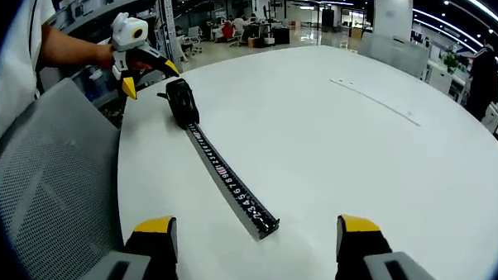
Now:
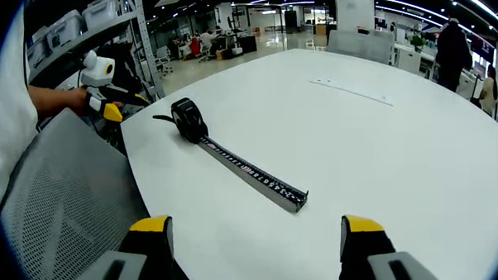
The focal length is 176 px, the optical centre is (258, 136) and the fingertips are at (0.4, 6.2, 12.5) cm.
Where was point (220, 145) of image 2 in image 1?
[205, 136]
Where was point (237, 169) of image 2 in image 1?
[211, 168]
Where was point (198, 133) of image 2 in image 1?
[187, 118]
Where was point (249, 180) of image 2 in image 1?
[220, 184]
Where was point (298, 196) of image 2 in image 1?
[267, 220]
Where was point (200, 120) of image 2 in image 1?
[192, 104]
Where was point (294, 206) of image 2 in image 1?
[257, 232]
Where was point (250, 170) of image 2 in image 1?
[224, 173]
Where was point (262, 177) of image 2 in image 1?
[234, 185]
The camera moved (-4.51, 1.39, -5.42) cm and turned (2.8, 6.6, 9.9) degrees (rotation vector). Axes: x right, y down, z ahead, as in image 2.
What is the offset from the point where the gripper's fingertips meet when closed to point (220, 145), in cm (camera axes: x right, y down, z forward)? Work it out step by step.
Same point in image 1: (205, 136)
Lens distortion: small
Without the rotation = (205, 136) rotated by (-2.8, -6.6, -9.9) degrees = (184, 156)
Disparity in x = 184 − 220 = -36 px
Pixels from centre = 184 − 258 = -74 px
Depth = (focal length × move right − pixels from centre × move ahead) ÷ disparity = (176 × (-4.51) − (-74) × (-5.42)) ÷ (-36) = (-793.76 − 401.08) ÷ (-36) = -1194.84 ÷ (-36) = 33.2 cm
Right of the camera = (x − centre x) × depth ÷ focal length = (220 − 258) × 33.2 ÷ 176 = -7.2 cm
Down from the camera = (y − centre y) × depth ÷ focal length = (145 − 136) × 33.2 ÷ 176 = 1.7 cm
Offset = (right, down, depth) − fingertips = (-7.2, 1.7, 33.2) − (0.4, 6.2, 12.5) = (-7.6, -4.5, 20.7) cm
Between the fingers? no
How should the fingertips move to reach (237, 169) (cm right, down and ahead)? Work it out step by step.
Same point in image 1: (211, 168)
Lens distortion: small
Without the rotation = (211, 168) rotated by (-2.8, -6.6, -9.9) degrees = (195, 188)
Disparity in x = 195 − 237 = -42 px
Pixels from centre = 195 − 258 = -63 px
Depth = (focal length × move right − pixels from centre × move ahead) ÷ disparity = (176 × (-4.51) − (-63) × (-5.42)) ÷ (-42) = (-793.76 − 341.46) ÷ (-42) = -1135.22 ÷ (-42) = 27.0 cm
Right of the camera = (x − centre x) × depth ÷ focal length = (237 − 258) × 27.0 ÷ 176 = -3.2 cm
Down from the camera = (y − centre y) × depth ÷ focal length = (169 − 136) × 27.0 ÷ 176 = 5.1 cm
Offset = (right, down, depth) − fingertips = (-3.2, 5.1, 27.0) − (0.4, 6.2, 12.5) = (-3.6, -1.1, 14.5) cm
Between the fingers? no
